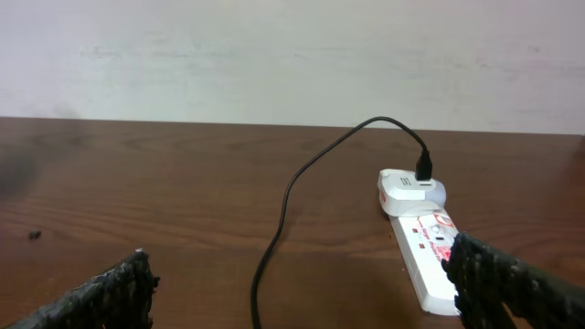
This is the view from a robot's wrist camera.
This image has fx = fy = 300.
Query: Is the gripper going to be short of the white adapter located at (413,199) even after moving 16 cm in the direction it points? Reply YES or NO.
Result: YES
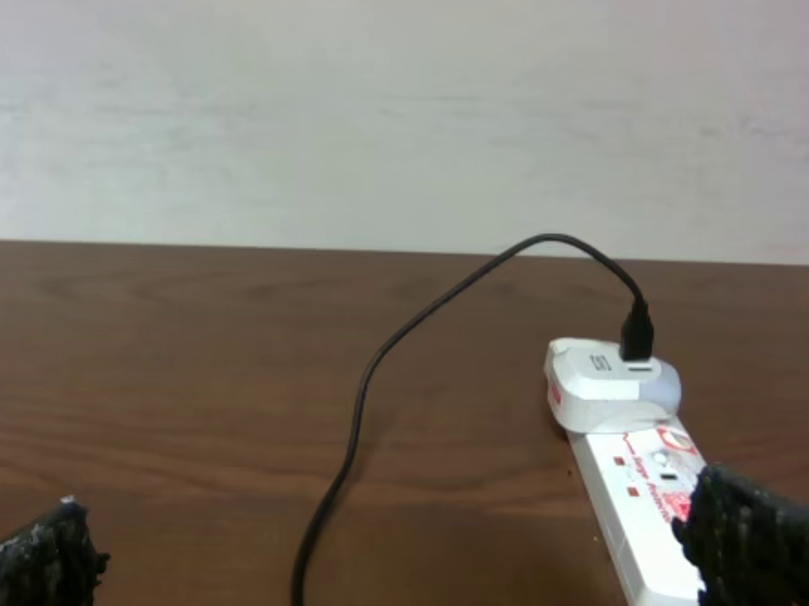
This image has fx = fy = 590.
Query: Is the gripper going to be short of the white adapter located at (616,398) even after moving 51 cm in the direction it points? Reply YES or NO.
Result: NO
